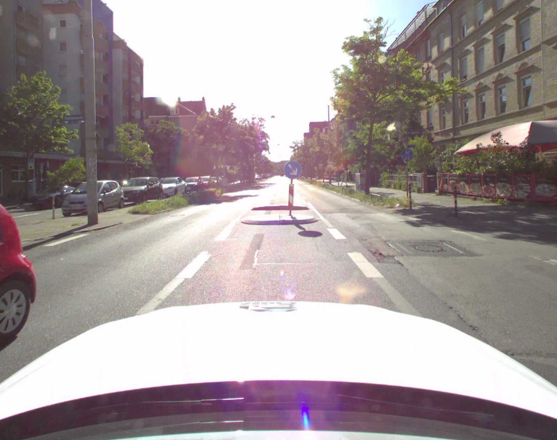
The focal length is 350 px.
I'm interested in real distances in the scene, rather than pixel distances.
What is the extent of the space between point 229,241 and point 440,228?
558cm

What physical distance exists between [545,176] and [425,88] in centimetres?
678

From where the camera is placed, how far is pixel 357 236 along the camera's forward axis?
845 cm

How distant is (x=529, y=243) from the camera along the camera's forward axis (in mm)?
7637

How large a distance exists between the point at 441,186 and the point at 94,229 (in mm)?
18639

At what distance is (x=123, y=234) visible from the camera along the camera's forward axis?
9548 millimetres

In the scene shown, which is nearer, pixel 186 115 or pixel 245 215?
pixel 245 215

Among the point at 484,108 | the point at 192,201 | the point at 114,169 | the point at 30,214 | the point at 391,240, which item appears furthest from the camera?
the point at 114,169

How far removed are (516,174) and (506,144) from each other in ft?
7.88

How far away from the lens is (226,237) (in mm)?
8731

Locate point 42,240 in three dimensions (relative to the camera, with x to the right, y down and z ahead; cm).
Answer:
(-267, 22, 385)

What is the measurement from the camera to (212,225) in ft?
35.0

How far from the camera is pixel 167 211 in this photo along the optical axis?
1649cm

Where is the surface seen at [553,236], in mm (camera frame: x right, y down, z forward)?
(6168, 318, 8264)

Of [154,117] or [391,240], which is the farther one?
[154,117]

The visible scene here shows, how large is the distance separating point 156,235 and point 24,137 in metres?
21.1

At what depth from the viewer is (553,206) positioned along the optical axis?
44.9ft

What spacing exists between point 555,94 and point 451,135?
11.9m

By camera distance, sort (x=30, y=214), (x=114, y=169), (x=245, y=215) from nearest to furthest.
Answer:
(x=30, y=214), (x=245, y=215), (x=114, y=169)

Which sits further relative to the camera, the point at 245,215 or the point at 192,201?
the point at 192,201

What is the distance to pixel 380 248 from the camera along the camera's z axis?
7.01m

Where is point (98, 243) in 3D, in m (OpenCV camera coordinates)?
(-4.31, 0.53, 8.22)

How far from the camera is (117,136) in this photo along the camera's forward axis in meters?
42.0
